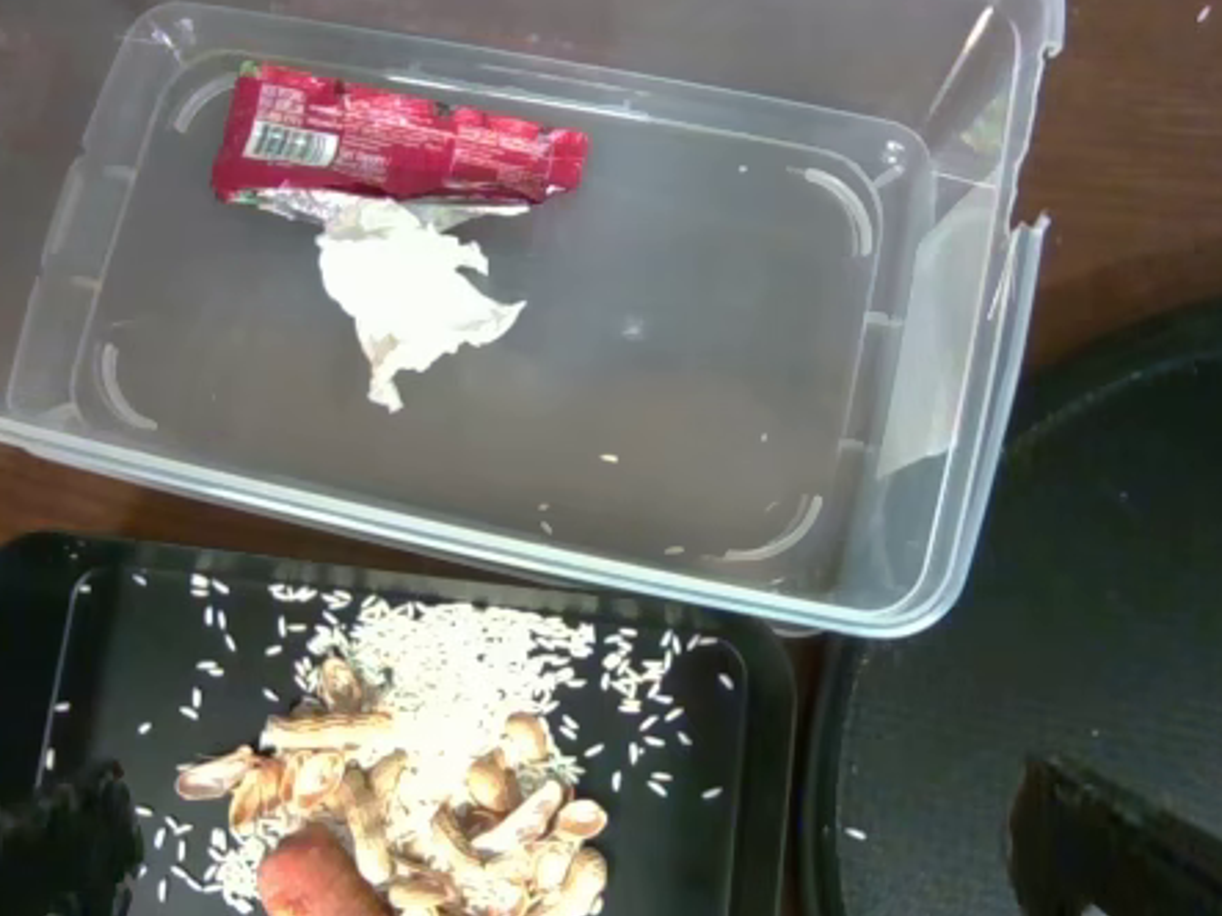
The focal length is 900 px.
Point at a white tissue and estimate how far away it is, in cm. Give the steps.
Position in the image: (406, 293)
Edge pixels: (337, 197), (448, 352)
Size in the image = √((448 − 337)² + (352 − 197)²) = 191 px
True size ≈ 6.7 cm
Distance = focal length × true size ÷ size in the image = 900 × 6.7 ÷ 191 = 31.6 cm
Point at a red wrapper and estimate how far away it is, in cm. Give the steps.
Position in the image: (395, 142)
Edge pixels: (225, 131), (586, 139)
Size in the image = √((586 − 225)² + (139 − 131)²) = 361 px
True size ≈ 14.0 cm
Distance = focal length × true size ÷ size in the image = 900 × 14.0 ÷ 361 = 34.9 cm
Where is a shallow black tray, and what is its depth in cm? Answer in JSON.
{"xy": [23, 677], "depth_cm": 31.9}
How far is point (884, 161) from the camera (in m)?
0.330
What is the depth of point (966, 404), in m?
0.223
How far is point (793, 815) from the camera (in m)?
0.301
